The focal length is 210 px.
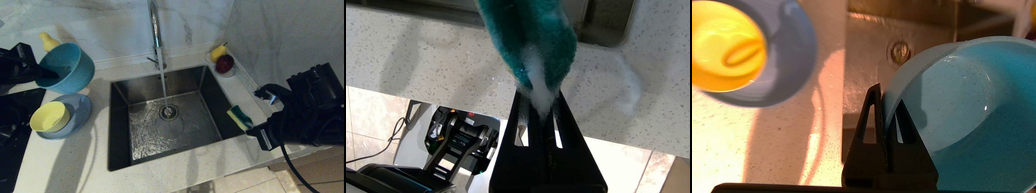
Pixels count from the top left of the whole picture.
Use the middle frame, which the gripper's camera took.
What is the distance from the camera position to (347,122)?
4.678 feet

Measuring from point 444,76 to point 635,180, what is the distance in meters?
1.297

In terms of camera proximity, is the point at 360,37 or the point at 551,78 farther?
the point at 360,37

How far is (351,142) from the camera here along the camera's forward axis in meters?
1.468

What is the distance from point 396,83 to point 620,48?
0.870ft

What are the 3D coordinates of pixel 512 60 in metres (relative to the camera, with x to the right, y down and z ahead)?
(-0.002, -0.015, 0.089)

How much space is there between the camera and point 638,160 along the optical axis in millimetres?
1151

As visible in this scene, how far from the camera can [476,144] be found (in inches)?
41.29

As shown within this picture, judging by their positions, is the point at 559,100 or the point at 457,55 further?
the point at 457,55

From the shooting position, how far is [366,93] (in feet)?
4.370

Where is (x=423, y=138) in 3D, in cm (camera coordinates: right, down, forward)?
(-46.8, 20.5, 105.2)

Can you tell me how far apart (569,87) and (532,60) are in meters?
0.156

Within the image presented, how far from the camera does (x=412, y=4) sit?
433mm

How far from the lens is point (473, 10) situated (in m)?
0.436

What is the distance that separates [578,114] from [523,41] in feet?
0.578

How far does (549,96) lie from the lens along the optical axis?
0.309ft

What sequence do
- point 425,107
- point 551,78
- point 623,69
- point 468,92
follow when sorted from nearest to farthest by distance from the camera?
point 551,78
point 623,69
point 468,92
point 425,107
